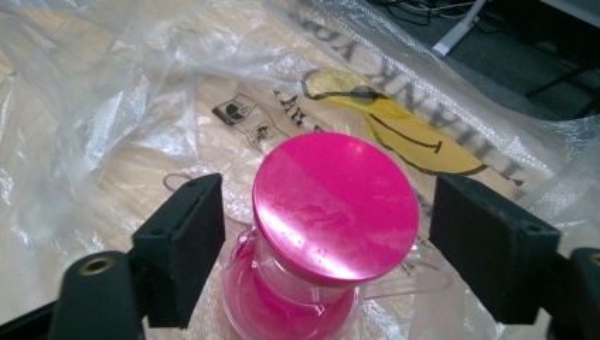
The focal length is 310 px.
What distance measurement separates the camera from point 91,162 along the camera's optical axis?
178 millimetres

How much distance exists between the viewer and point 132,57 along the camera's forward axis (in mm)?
202

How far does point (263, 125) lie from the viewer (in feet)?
0.772

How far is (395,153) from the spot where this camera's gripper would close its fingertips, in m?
0.126

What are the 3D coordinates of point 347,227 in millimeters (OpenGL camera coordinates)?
(12, -14, -74)

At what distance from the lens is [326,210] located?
0.248 feet

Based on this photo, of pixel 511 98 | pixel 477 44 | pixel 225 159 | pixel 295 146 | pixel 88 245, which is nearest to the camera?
pixel 295 146

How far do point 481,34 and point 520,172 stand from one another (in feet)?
6.004

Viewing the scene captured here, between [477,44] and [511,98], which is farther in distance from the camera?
[477,44]

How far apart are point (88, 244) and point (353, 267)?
0.156 meters

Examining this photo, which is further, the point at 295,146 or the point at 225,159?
the point at 225,159

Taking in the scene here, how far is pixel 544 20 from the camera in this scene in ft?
5.103

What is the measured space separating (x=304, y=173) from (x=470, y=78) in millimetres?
1568

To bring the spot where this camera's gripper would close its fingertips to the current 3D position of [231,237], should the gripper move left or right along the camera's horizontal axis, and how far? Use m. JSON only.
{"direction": "left", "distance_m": 0.049}

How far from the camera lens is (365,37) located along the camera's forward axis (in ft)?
0.581

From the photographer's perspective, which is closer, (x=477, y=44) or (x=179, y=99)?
(x=179, y=99)

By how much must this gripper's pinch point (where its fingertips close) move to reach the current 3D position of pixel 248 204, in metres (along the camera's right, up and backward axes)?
(-0.041, -0.016, -0.085)

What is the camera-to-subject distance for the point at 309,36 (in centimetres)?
19.8

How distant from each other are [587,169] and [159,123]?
23.7cm

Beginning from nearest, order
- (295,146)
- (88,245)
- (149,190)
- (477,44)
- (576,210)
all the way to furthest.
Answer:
(295,146) → (576,210) → (88,245) → (149,190) → (477,44)

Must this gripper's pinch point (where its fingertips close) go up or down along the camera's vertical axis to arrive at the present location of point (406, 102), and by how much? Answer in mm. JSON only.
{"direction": "up", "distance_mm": 45}

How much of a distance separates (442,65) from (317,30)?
7.8cm

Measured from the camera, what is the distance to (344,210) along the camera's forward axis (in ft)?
0.250

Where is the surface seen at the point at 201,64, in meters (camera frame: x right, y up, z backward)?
(-0.074, 0.080, -0.234)

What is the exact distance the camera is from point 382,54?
17.4 centimetres

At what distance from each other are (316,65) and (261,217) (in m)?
0.161

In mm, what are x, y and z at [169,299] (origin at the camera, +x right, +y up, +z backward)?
(-28, -28, -66)
